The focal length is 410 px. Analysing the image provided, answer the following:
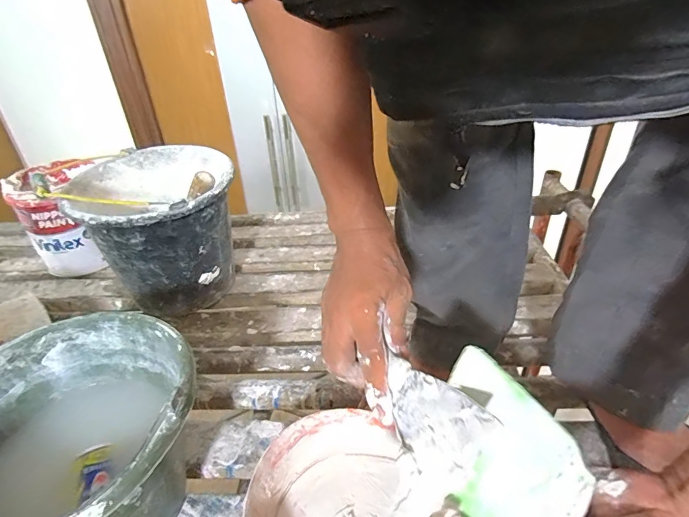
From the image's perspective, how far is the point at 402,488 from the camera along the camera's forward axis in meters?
0.260

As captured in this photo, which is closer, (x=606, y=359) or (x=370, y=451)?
(x=606, y=359)

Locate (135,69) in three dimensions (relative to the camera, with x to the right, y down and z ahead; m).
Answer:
(-1.138, -1.022, 2.165)

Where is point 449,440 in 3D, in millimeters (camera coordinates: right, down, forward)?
(66, 115, 261)

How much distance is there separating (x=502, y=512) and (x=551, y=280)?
0.538m

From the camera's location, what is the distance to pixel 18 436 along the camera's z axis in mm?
418

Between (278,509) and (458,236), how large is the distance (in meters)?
0.353

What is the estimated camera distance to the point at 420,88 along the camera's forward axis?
0.564ft

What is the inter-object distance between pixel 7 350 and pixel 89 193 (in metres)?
0.353

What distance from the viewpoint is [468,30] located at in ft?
0.502

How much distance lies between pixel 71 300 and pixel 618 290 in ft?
2.822

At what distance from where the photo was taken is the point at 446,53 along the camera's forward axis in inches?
6.28

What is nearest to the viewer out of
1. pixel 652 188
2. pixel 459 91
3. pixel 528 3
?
pixel 528 3

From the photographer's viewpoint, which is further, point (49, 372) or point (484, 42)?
point (49, 372)

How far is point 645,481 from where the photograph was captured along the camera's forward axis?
276 mm

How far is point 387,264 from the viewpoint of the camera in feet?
1.165

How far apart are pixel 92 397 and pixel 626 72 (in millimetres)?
547

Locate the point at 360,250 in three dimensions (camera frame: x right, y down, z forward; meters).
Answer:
(0.013, -0.007, 0.355)

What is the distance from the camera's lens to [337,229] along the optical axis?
37.7 cm

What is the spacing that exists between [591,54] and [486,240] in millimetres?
331

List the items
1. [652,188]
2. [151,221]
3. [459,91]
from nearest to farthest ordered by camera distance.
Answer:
[459,91] → [652,188] → [151,221]

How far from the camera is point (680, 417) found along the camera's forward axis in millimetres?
413

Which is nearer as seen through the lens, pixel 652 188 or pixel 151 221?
pixel 652 188
